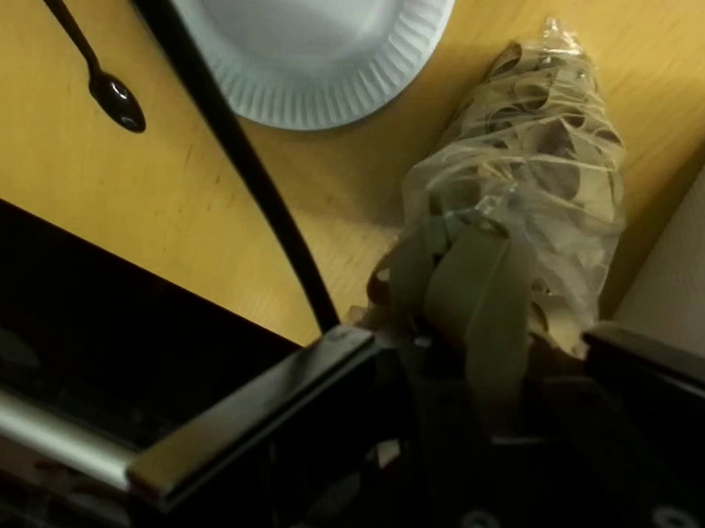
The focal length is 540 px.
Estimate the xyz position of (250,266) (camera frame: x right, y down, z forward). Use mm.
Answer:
(-104, 3, 553)

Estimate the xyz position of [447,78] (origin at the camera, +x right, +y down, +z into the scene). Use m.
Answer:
(0.067, -0.132, 0.381)

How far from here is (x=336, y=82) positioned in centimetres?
39.6

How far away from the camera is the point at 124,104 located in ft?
1.523

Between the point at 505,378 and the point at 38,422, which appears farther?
the point at 38,422

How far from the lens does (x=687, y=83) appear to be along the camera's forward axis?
344 millimetres

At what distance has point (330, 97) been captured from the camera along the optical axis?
0.401 metres

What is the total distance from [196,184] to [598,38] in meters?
0.349

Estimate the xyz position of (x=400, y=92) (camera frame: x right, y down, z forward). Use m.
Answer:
(0.035, -0.126, 0.396)

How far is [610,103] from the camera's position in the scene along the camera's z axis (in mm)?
362

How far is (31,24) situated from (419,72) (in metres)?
0.320

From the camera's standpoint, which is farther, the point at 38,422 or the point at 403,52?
the point at 38,422

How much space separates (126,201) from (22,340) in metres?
0.899

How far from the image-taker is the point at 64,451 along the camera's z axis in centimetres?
53.3

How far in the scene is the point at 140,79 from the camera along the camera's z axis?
0.448 meters

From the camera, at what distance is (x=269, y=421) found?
96 mm

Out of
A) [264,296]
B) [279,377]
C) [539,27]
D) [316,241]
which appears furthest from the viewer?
[264,296]

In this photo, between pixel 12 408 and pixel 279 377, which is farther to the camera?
pixel 12 408

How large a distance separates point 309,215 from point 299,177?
40mm

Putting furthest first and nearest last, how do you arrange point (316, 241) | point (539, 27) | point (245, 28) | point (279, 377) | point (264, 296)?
point (264, 296) > point (316, 241) > point (245, 28) > point (539, 27) > point (279, 377)

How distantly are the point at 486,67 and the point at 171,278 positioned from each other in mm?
399

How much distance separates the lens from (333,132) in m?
0.432

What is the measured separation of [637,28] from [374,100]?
17.2 centimetres
